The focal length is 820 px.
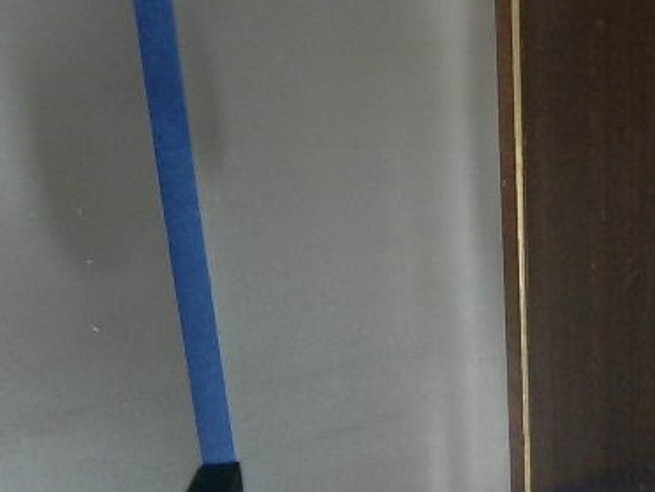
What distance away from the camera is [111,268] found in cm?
24.1

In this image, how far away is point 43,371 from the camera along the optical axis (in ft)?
0.801

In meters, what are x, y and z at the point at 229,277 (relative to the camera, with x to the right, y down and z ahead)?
(-0.029, 0.009, 0.251)

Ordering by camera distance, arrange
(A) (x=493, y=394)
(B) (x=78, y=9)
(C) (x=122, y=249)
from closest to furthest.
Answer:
1. (B) (x=78, y=9)
2. (C) (x=122, y=249)
3. (A) (x=493, y=394)

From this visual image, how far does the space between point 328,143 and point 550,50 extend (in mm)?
72

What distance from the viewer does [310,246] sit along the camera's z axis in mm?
255

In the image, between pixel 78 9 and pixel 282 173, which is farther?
pixel 282 173

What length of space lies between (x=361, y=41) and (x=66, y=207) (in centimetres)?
9.6

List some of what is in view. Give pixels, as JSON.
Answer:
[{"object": "drawer", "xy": [613, 198]}]

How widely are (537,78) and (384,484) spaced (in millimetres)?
147

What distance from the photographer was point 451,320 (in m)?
0.275

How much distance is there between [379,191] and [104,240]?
0.082 m

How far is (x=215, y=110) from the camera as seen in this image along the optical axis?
0.236 metres

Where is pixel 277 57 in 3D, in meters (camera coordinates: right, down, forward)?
(-0.015, -0.055, 0.237)

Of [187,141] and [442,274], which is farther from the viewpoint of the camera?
[442,274]

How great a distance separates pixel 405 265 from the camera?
10.46 inches

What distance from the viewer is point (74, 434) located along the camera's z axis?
0.252m

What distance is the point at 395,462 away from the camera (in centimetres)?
28.4
